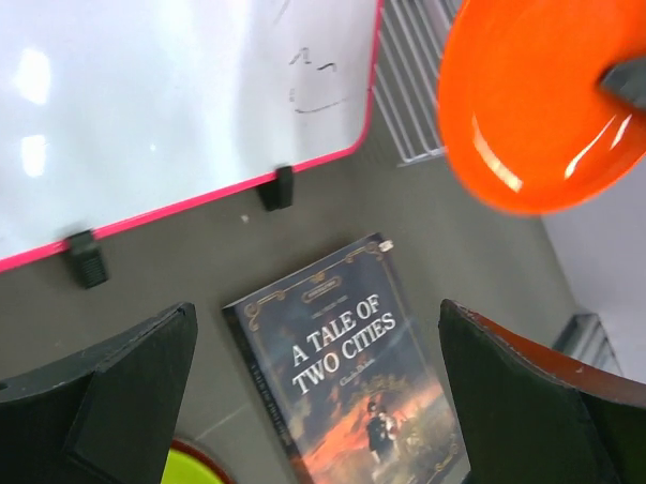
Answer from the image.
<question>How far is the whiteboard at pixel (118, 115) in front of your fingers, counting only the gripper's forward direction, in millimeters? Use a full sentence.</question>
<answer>Counting only the direction the gripper points, the whiteboard at pixel (118, 115) is ahead of the jaw tips by 102 millimeters.</answer>
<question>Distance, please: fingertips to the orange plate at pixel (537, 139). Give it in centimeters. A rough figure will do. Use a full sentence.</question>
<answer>Distance from the claw tips to the orange plate at pixel (537, 139) is estimated at 18 centimeters.</answer>
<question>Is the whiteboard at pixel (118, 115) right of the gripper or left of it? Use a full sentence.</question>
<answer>Measured against the claw, the whiteboard at pixel (118, 115) lies left.</answer>
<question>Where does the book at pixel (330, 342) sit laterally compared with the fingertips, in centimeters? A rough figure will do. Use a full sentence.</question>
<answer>The sideways correction needed to align the end effector with the book at pixel (330, 342) is 1 centimeter to the right.</answer>
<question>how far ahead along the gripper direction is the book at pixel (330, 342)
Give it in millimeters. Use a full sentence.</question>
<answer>In the gripper's forward direction, the gap from the tips to the book at pixel (330, 342) measures 68 millimeters.</answer>
